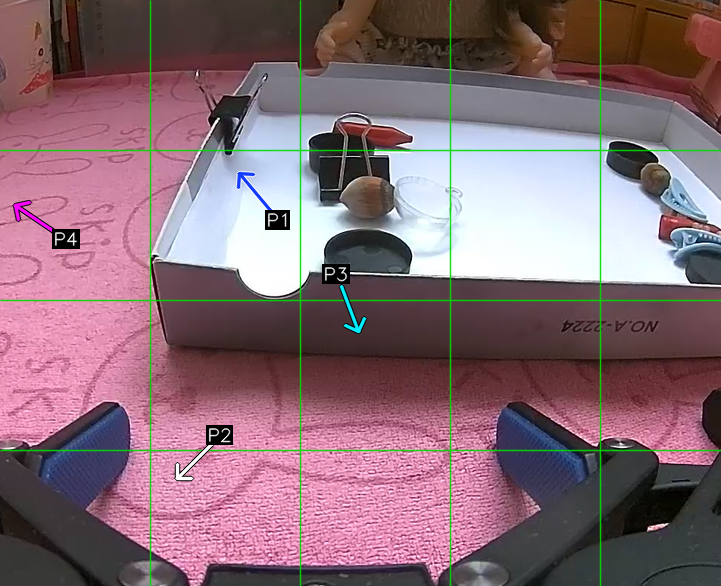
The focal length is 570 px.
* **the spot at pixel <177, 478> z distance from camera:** 0.143m
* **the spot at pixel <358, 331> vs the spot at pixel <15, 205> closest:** The spot at pixel <358, 331>
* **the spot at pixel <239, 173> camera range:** 0.271m
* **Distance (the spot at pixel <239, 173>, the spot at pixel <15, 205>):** 0.122m
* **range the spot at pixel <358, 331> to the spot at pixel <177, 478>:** 0.070m
